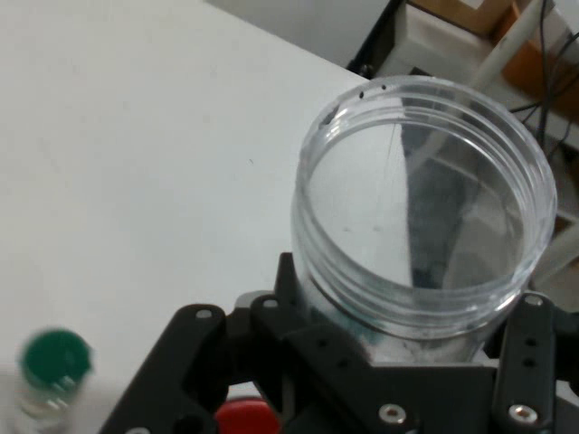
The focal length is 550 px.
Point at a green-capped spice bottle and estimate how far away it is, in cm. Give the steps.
Position in the image: (55, 362)
Opposite edges: (20, 378), (79, 388)
Size in pixels = sqrt((79 - 20)**2 + (388 - 378)**2) = 60 px
Actual size ~ 3.2 cm
Depth = focal length * actual size / size in pixels = 550 * 3.2 / 60 = 29.3 cm
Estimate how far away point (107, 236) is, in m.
0.471
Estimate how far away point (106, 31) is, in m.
0.624
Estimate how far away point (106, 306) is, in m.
0.433
